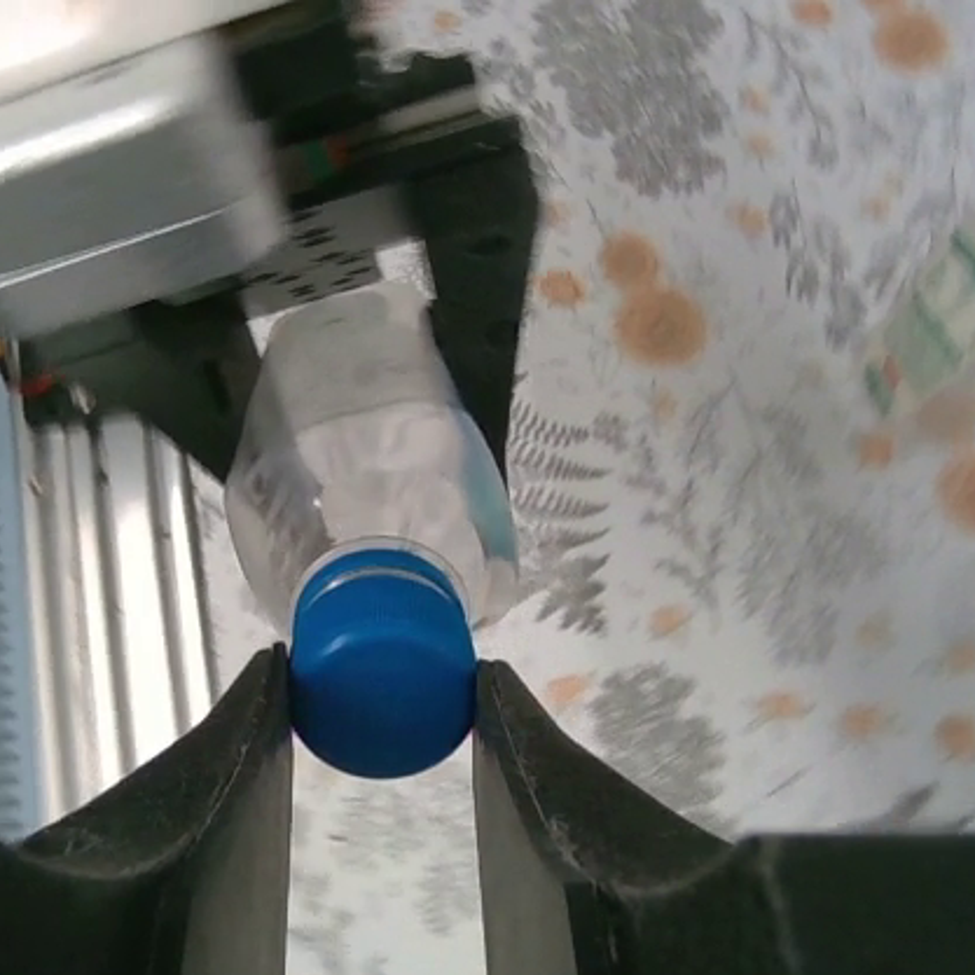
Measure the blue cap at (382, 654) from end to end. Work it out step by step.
Actual span ≈ 3.9 cm
Edge pixels: (382, 541), (382, 779)
Span in the image = 779 - 541 = 238 px
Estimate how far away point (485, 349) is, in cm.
19.4
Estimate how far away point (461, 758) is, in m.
0.429
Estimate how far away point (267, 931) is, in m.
0.101
